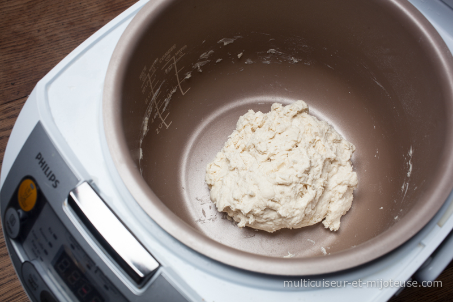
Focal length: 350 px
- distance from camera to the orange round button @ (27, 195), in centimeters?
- 22.2 centimeters
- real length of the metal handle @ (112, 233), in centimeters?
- 6.7 centimeters
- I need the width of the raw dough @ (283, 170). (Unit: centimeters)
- 12.5 centimeters
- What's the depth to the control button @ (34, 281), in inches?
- 8.5 inches
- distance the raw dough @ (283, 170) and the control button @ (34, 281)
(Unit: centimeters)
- 19.0 centimeters
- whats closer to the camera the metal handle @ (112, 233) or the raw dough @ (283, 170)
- the metal handle
